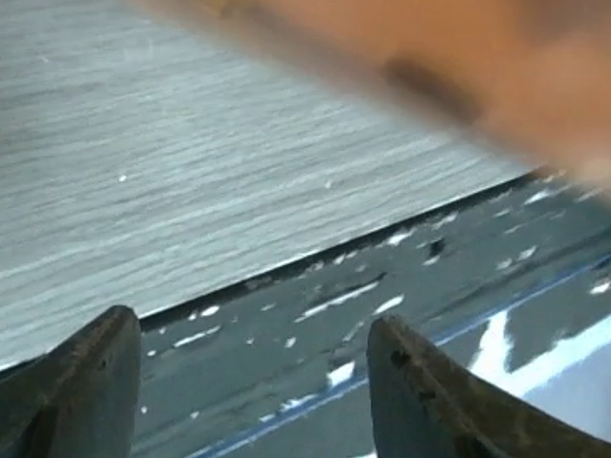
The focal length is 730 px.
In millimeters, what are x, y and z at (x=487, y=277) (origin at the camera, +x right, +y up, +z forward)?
(81, -22, 329)

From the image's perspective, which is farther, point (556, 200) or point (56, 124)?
point (556, 200)

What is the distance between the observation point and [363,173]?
0.257 m

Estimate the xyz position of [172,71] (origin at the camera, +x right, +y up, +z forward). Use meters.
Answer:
(-0.036, 0.043, 0.195)

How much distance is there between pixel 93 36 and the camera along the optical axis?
0.583ft

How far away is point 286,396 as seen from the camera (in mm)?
274

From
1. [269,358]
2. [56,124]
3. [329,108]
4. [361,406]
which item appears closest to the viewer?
[56,124]

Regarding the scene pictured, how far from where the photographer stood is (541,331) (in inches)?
14.90

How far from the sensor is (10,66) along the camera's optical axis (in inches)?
6.61

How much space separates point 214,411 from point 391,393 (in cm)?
14.7

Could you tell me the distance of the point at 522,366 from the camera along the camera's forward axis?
38.2cm

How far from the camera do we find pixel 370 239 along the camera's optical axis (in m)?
0.272

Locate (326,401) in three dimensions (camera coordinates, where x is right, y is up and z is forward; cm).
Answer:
(0.8, -6.9, 28.9)

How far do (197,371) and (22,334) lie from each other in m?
0.064

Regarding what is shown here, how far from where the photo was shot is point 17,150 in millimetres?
176

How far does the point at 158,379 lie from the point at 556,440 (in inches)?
6.65

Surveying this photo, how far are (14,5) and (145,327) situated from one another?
4.03 inches

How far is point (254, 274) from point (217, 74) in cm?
7.0

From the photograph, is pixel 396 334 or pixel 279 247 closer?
pixel 396 334

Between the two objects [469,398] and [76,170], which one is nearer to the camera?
[469,398]

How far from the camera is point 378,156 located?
10.14 inches

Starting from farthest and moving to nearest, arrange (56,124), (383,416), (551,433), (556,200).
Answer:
(556,200)
(56,124)
(383,416)
(551,433)

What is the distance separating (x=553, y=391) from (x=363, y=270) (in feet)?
0.660
